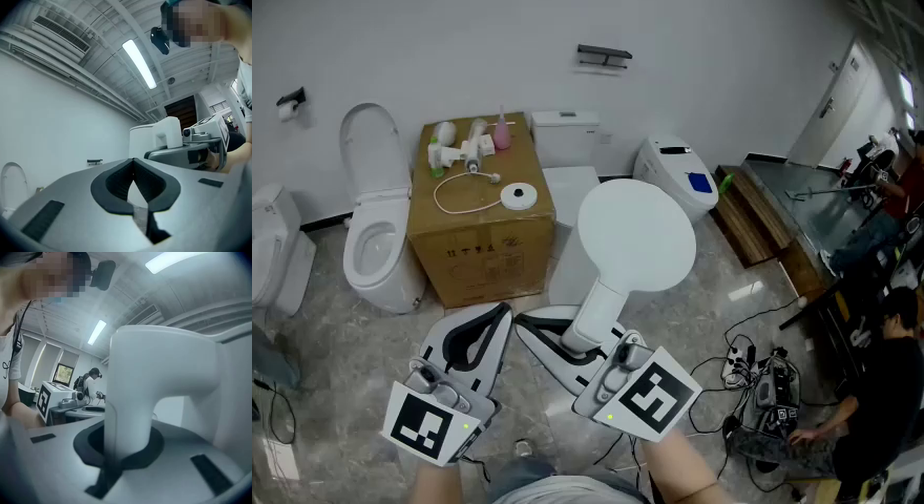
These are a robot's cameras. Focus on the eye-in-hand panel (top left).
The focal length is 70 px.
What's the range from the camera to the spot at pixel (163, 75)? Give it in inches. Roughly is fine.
52
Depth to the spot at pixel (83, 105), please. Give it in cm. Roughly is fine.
144
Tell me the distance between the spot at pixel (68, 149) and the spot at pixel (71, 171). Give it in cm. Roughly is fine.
33
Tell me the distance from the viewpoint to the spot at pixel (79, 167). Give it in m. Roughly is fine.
1.03
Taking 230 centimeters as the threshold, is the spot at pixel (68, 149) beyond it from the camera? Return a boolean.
false
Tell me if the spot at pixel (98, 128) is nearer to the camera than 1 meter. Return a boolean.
false
